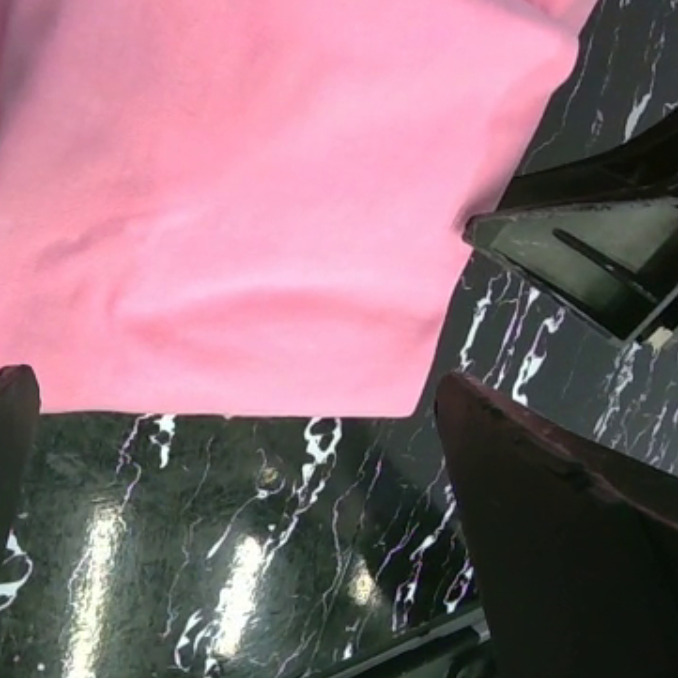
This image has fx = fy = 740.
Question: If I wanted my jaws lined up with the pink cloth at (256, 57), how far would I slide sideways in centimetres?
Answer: 0.4 cm right

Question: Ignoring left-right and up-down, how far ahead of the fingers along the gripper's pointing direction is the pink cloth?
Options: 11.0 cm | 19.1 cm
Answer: 11.0 cm

